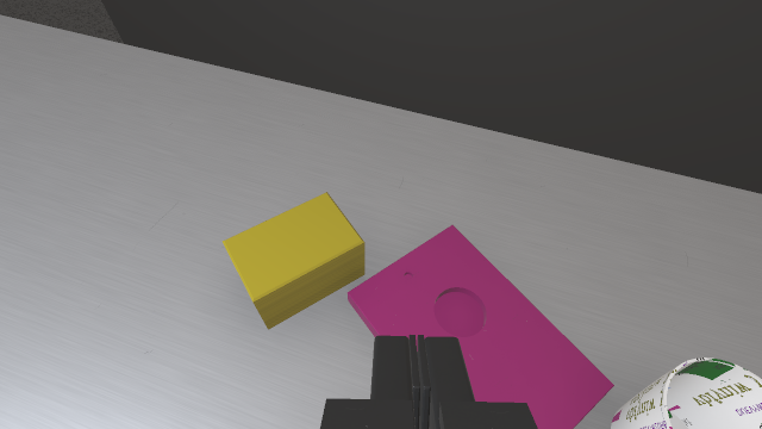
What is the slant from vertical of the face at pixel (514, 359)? 90°.
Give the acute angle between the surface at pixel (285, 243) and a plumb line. 90°.
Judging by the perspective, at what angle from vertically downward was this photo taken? 36°.
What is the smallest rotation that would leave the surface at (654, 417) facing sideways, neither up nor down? 5°.
